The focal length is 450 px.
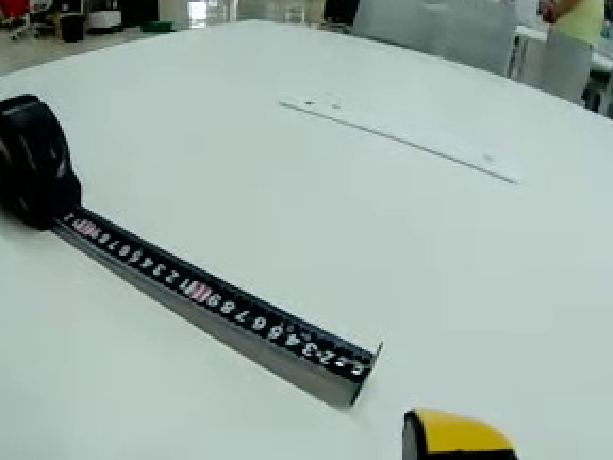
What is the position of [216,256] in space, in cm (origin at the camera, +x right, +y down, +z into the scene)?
(-5.8, 1.7, 28.4)

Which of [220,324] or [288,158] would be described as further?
[288,158]

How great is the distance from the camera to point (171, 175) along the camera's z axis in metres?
0.361

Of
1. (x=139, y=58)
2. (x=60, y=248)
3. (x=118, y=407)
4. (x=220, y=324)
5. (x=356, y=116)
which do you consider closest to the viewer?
(x=118, y=407)

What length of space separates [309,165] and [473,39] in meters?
0.914

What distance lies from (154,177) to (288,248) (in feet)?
0.446

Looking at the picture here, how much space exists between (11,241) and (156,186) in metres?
0.125

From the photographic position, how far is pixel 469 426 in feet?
0.288

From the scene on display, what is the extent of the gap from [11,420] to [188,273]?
0.414ft

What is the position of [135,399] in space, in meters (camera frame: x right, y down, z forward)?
(-0.075, 0.080, 0.188)

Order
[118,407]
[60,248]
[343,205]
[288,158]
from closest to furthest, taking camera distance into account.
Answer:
[118,407]
[60,248]
[343,205]
[288,158]

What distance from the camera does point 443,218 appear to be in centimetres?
36.7

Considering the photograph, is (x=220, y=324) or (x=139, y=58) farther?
(x=139, y=58)

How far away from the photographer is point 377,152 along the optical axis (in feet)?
1.507

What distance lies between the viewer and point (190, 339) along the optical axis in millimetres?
225

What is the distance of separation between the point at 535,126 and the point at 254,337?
0.622 meters

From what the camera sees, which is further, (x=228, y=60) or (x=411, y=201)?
(x=228, y=60)

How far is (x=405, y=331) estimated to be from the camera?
256 mm

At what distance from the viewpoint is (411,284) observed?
292 millimetres

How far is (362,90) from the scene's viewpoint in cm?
64.0

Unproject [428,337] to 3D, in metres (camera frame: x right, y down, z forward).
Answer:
(0.074, 0.062, 0.254)

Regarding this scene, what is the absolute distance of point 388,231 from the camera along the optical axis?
13.32 inches

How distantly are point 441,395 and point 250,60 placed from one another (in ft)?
2.105
